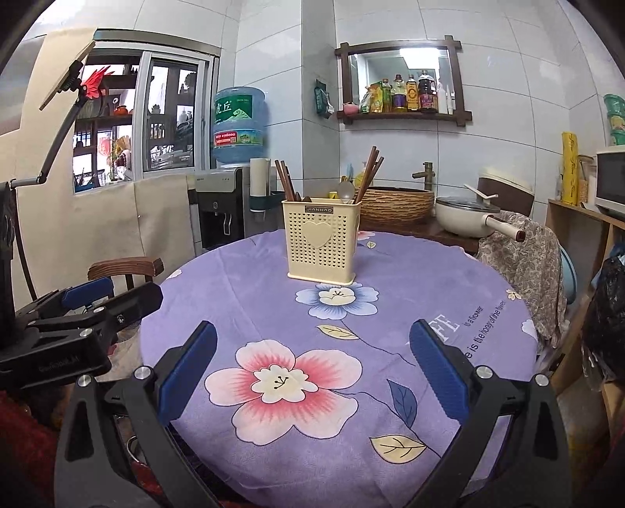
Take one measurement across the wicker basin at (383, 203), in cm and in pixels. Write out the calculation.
Real span ≈ 13.9 cm
Opposite edges: (396, 222), (398, 187)
Span in pixels = √((398 − 396)² + (222 − 187)²) = 35 px
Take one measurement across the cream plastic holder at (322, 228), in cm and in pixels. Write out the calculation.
Real span ≈ 13.3 cm
Opposite edges: (286, 238), (356, 243)
Span in pixels = √((356 − 286)² + (243 − 238)²) = 70 px
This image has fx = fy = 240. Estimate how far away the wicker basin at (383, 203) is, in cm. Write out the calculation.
Distance from the camera = focal length × real span ÷ span in pixels = 240 × 13.9 ÷ 35 = 95.3 cm
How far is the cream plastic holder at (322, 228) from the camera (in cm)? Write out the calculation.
Distance from the camera = focal length × real span ÷ span in pixels = 240 × 13.3 ÷ 70 = 45.6 cm
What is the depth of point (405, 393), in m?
0.200
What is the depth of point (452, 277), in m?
0.435
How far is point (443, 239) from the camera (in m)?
0.783
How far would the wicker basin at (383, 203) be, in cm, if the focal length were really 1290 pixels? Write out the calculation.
Distance from the camera = focal length × real span ÷ span in pixels = 1290 × 13.9 ÷ 35 = 512.3 cm
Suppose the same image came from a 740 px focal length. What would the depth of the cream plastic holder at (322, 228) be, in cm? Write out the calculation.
Distance from the camera = focal length × real span ÷ span in pixels = 740 × 13.3 ÷ 70 = 140.6 cm
